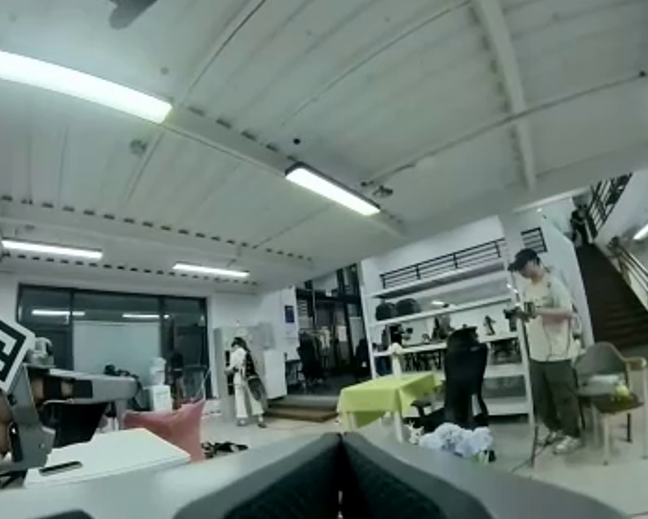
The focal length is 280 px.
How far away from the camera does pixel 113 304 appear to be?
4.493 metres

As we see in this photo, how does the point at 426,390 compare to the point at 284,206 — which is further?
the point at 284,206

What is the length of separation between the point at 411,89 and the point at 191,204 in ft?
8.071

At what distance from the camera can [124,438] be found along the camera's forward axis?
1103 millimetres

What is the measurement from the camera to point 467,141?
229.8 cm

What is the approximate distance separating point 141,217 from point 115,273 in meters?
2.163

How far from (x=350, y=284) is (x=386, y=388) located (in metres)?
3.628

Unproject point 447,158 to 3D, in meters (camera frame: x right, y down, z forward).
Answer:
(1.253, -1.072, 2.710)

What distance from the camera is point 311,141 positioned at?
7.806 feet

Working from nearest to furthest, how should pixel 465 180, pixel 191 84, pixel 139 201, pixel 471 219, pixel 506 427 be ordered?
1. pixel 191 84
2. pixel 506 427
3. pixel 139 201
4. pixel 465 180
5. pixel 471 219

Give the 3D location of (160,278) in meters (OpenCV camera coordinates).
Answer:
(-3.074, 0.301, 4.876)

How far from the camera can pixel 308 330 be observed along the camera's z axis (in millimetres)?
5289

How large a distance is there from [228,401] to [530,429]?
4858 millimetres

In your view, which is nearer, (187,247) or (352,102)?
(352,102)

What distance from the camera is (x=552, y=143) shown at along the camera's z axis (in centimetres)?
238.6

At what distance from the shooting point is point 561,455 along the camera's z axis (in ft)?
4.559

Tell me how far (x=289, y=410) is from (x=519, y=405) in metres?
3.608

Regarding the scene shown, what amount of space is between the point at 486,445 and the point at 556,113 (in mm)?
2969

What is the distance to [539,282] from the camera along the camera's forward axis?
1.928 meters

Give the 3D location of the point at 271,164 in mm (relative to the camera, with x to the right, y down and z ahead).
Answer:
(-447, -811, 2342)

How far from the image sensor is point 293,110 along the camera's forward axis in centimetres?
203.2

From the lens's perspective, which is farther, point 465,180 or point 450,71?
point 465,180

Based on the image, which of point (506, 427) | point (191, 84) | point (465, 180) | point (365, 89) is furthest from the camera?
point (465, 180)
